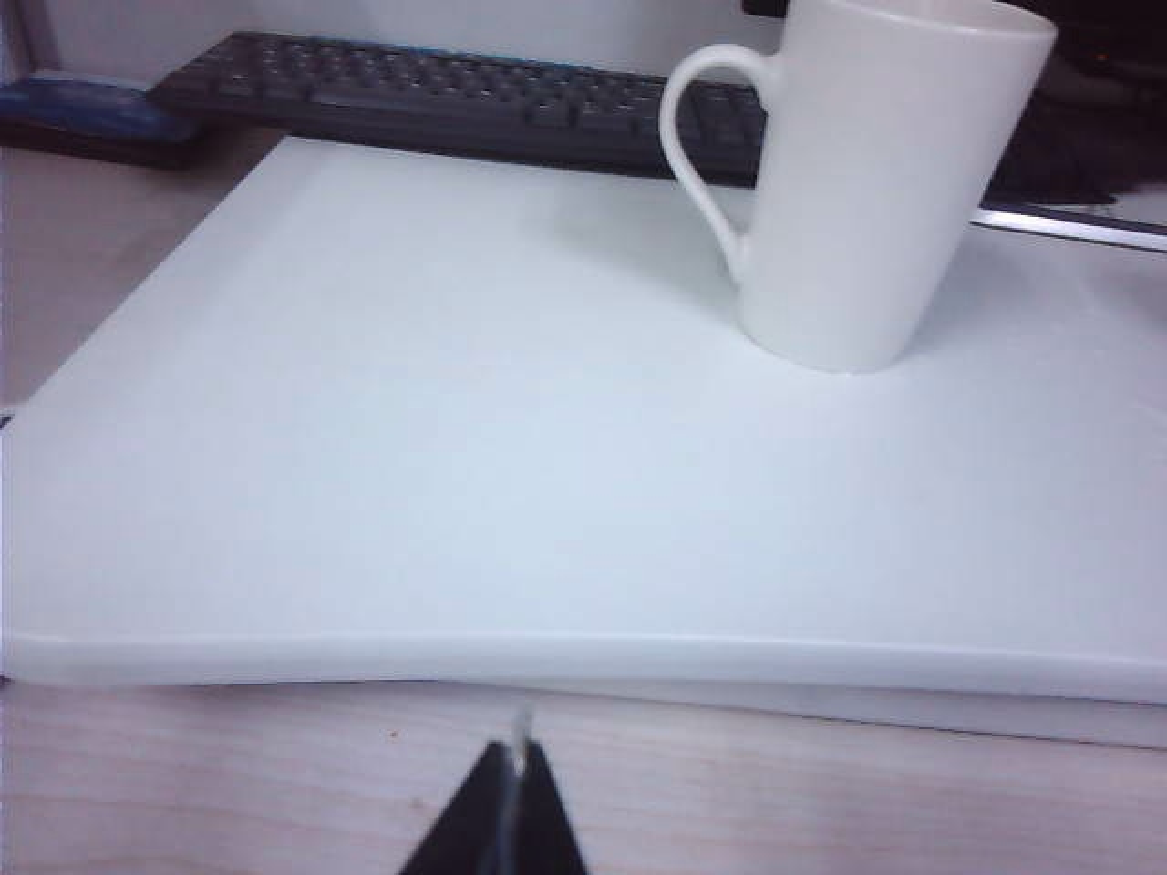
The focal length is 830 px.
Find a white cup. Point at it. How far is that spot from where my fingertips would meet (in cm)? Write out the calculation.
Where the fingertips would meet: at (518, 771), depth ≈ 9.5 cm
White cup: at (894, 99), depth ≈ 25.4 cm
Forward = object depth − fingertip depth = 25.4 − 9.5 = 15.9 cm
Right of the fingertips ≈ 9.9 cm
Down from the fingertips ≈ -14.2 cm
Distance = √(forward² + right² + down²) = √(15.9² + 9.9² + (-14.2)²) = 23.5 cm
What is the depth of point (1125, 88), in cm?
52.3
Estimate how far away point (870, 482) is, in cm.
26.8
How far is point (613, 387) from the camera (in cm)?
29.3
